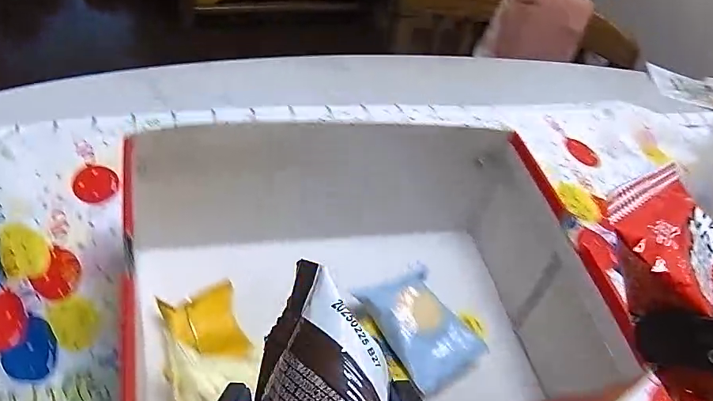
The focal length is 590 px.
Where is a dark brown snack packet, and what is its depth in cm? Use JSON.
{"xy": [318, 394], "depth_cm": 12.8}
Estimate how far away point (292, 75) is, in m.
0.617
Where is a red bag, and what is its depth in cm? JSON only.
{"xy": [681, 283], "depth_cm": 17.8}
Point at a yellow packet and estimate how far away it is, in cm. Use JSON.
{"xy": [203, 319], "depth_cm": 37.2}
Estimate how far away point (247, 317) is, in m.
0.405
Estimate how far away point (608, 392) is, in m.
0.277
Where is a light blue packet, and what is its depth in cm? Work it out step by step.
Pixel: (424, 327)
Edge pixels: (392, 280), (459, 377)
Size in the image = √((459 - 392)² + (377 - 280)²) = 118 px
True size ≈ 8.2 cm
Distance = focal length × true size / size in the image = 590 × 8.2 / 118 = 41.0 cm
